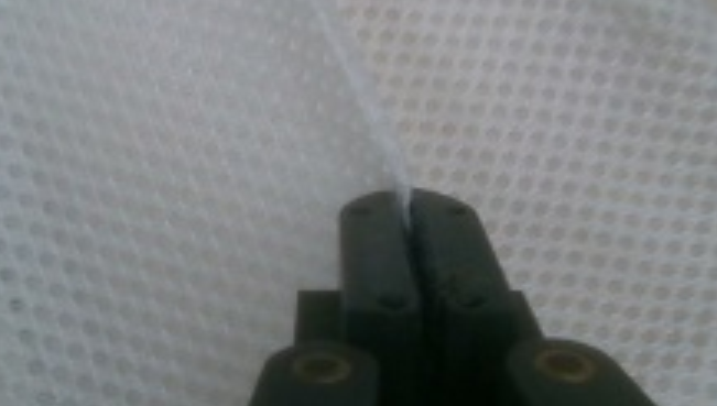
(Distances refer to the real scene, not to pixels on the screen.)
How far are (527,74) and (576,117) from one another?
0.01 meters

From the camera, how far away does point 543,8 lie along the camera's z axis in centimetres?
12.2

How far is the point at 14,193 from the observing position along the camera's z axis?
4.30 inches

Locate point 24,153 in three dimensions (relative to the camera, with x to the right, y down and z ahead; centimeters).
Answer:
(-5.2, -0.8, 11.0)

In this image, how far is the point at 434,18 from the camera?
12.0cm

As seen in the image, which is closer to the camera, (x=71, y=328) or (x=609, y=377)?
(x=609, y=377)

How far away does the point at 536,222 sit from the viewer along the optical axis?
0.386 ft

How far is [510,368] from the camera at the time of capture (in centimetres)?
7.0

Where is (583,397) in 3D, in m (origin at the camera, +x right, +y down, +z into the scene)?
(0.020, 0.018, 0.065)

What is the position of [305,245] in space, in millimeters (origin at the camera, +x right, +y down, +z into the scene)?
(-8, 7, 113)

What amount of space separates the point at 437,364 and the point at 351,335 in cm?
1.0

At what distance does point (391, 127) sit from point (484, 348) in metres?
0.05

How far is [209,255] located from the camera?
11.1cm

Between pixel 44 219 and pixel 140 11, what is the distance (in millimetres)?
37

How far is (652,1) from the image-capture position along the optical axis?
127 mm

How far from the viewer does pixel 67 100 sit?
0.371 ft

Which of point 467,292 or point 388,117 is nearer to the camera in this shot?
point 467,292

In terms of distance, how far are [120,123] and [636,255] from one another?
85mm

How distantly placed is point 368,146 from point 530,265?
0.108ft

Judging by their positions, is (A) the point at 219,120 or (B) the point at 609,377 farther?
(A) the point at 219,120

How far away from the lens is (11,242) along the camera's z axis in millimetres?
108
